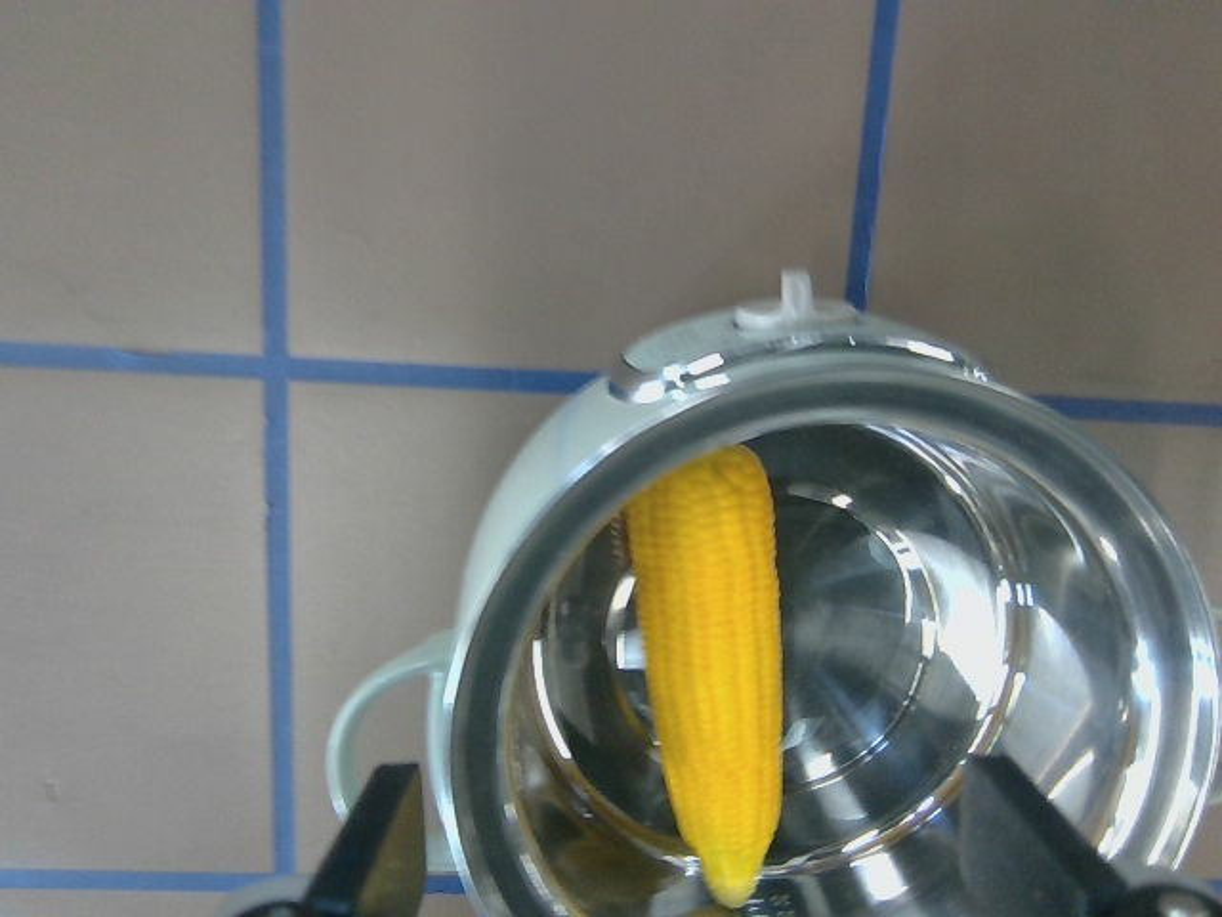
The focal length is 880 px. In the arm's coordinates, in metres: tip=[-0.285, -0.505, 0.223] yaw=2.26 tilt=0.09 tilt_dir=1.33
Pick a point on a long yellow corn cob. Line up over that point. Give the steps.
Long yellow corn cob: pixel (701, 530)
Spot straight below the gripper: (629, 556)
Offset right in the picture ≈ 0.024 m
Offset up in the picture ≈ 0.010 m
Picture right, in the arm's axes = (cos(yaw), sin(yaw)) = (cos(2.26), sin(2.26)) = (-0.636, 0.772)
Picture up, in the arm's axes = (-sin(yaw), cos(yaw)) = (-0.772, -0.636)
Move = offset right × picture right + offset up × picture up = 0.024 × (-0.636, 0.772) + 0.010 × (-0.772, -0.636) = (-0.023, 0.012) m
New position = tip + move = (-0.285, -0.505) + (-0.023, 0.012) = (-0.308, -0.493) m
Distance to move = √((-0.023)² + 0.012²) = 0.026 m
Lined up already (within 0.02 m)? 0.026 ≥ 0.02, so no
